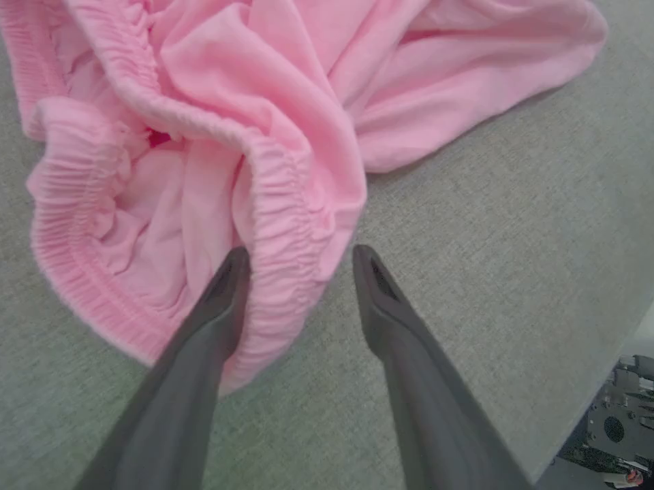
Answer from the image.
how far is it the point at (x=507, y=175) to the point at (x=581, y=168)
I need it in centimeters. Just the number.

4.7

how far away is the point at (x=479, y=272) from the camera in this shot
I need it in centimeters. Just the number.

15.8

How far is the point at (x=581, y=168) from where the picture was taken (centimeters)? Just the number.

18.9

